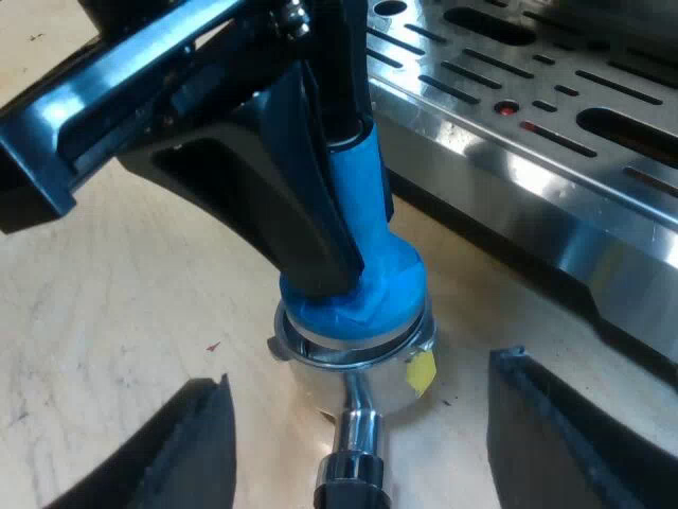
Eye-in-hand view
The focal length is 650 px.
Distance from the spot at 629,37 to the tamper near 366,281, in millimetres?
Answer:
Looks like 207 millimetres.
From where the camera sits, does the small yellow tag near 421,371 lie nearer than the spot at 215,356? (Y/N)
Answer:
Y
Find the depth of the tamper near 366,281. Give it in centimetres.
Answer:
20.6 centimetres.
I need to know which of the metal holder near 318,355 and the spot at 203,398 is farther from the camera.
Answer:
The metal holder near 318,355.
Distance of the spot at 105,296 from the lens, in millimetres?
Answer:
I'd say 317 millimetres.
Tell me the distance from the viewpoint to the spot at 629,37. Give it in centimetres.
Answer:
31.7 centimetres or so.
